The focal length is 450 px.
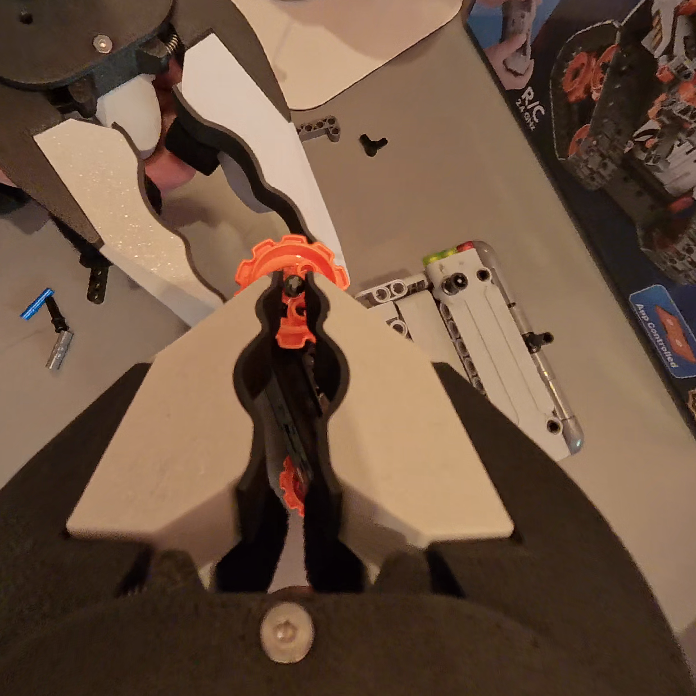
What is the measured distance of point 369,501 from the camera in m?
0.070

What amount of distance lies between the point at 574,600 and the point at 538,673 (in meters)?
0.014

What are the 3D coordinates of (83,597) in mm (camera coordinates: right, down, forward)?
(-33, 31, 54)

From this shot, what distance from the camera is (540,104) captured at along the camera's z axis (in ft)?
0.955

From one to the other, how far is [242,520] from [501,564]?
38 millimetres

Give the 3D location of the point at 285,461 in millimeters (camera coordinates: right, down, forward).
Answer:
(-35, 59, 239)

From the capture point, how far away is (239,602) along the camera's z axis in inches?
2.08

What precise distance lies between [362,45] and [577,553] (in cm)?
34.4

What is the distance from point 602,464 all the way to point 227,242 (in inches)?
10.24

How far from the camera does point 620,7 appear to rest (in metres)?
0.225

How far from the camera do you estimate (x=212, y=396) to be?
8.4cm

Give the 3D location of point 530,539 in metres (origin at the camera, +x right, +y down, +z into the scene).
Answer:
(0.024, 0.026, 0.069)

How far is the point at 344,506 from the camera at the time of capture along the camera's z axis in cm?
7.3

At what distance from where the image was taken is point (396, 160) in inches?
11.95

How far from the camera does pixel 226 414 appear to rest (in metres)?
0.080

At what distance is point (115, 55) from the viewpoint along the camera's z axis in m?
0.135

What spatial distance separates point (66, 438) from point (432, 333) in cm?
14.5
